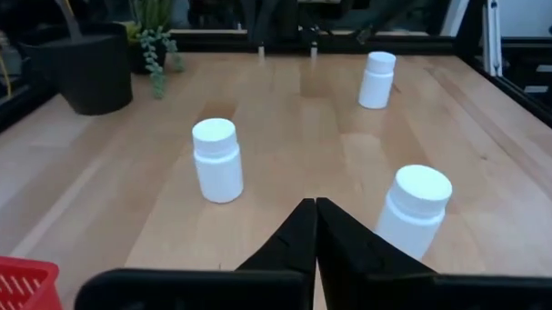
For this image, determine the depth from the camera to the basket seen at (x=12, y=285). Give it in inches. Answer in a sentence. The basket seen at (x=12, y=285) is at a depth of 6.2 in.
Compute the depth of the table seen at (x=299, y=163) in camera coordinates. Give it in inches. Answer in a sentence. The estimated depth of the table seen at (x=299, y=163) from the camera is 12.5 in.
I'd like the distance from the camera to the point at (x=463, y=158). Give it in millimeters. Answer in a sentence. The z-distance from the camera to the point at (x=463, y=158) is 321 mm.
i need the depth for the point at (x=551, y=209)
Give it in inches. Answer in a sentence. The estimated depth of the point at (x=551, y=209) from the camera is 10.3 in.
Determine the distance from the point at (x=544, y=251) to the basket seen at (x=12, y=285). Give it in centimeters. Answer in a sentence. The real-world distance between the point at (x=544, y=251) and the basket seen at (x=12, y=285) is approximately 35.9 cm.
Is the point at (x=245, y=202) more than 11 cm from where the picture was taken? yes
